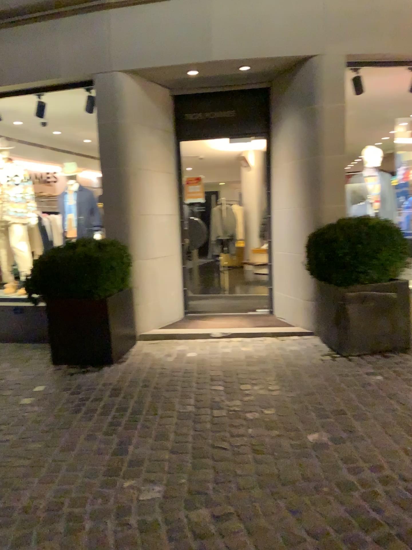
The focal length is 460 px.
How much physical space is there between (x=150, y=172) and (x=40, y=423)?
2.93 m

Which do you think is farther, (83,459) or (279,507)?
(83,459)

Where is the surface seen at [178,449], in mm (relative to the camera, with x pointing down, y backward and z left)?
(981, -2482, 147)

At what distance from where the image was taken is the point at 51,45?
4.51 meters

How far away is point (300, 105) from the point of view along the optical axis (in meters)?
4.38

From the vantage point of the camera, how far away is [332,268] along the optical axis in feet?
12.1

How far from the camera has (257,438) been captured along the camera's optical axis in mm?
2551

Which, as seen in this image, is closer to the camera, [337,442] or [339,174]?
[337,442]

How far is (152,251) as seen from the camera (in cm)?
495

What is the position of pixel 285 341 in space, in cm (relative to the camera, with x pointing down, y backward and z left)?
(69, -434, -76)

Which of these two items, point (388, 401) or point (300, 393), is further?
point (300, 393)

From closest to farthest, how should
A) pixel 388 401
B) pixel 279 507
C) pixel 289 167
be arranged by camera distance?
1. pixel 279 507
2. pixel 388 401
3. pixel 289 167

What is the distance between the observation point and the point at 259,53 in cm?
421

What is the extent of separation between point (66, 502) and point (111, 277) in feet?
7.04

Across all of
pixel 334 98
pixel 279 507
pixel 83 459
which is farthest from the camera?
pixel 334 98

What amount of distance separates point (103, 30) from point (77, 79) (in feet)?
1.73

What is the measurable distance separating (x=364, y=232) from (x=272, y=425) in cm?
185

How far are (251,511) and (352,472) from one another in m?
0.55

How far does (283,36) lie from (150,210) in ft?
6.99

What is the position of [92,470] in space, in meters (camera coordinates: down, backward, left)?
(1.03, -2.33, 0.58)

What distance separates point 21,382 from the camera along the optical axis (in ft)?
12.0

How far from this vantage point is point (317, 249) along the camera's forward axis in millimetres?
3770

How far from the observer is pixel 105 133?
4496 millimetres
